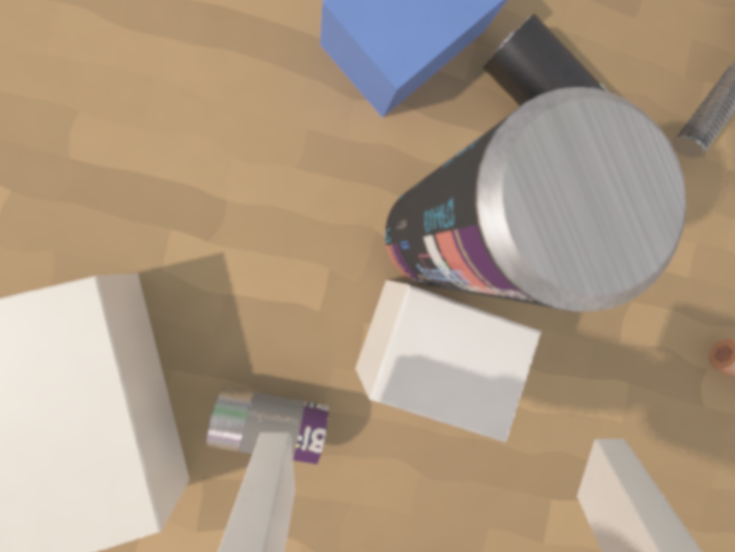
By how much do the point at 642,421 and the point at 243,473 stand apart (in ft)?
0.702

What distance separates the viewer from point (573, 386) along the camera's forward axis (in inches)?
9.72

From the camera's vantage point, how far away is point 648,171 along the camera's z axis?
0.103 metres

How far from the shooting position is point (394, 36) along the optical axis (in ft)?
0.626

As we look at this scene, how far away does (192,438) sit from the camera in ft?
0.728

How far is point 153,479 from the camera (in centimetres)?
18.3

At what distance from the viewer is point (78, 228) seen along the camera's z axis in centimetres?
21.2

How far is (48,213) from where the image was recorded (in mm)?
210

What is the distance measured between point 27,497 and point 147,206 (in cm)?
12.4

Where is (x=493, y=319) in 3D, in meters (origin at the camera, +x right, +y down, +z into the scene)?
(0.051, 0.017, 0.183)

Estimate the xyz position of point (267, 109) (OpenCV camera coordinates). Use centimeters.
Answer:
(-5.0, -8.3, 22.2)

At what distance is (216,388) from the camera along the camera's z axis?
0.223 m

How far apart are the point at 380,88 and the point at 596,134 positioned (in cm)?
12.5
